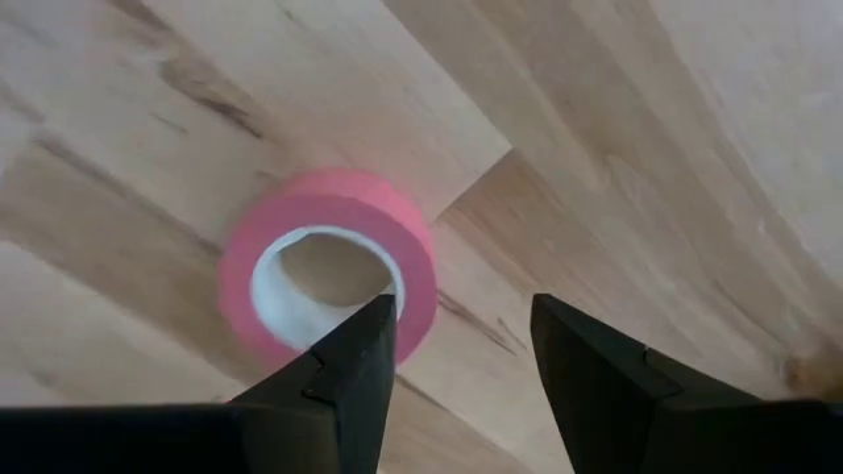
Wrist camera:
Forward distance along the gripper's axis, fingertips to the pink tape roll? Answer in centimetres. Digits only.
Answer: 1.4
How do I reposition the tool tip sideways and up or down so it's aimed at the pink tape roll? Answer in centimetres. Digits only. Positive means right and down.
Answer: -3.5, -2.5
